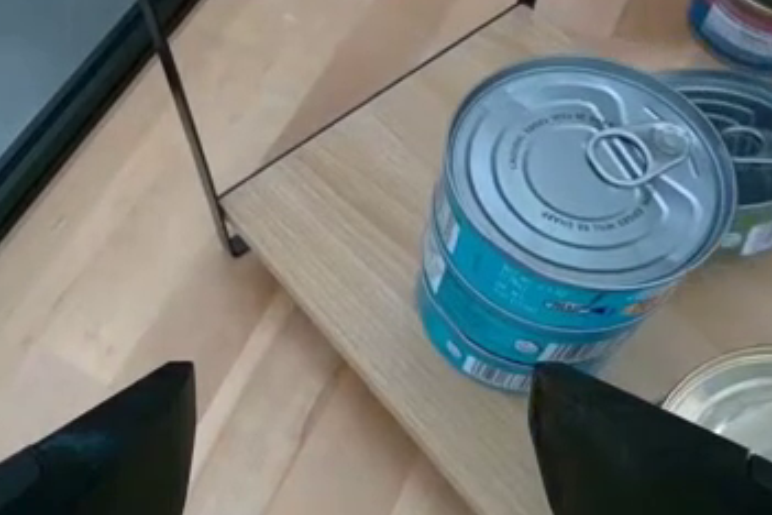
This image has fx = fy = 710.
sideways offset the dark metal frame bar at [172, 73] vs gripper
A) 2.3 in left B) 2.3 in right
A
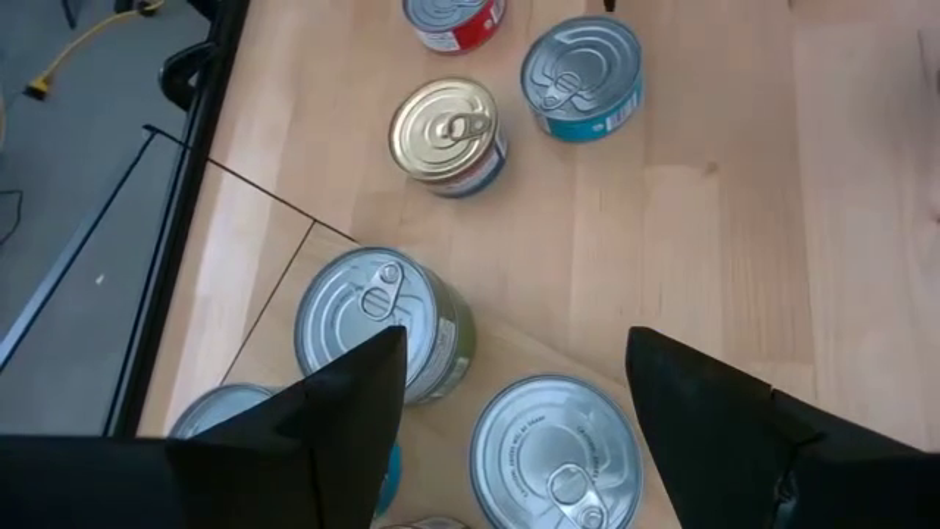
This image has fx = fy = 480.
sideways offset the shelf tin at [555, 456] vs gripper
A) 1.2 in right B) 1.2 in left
A
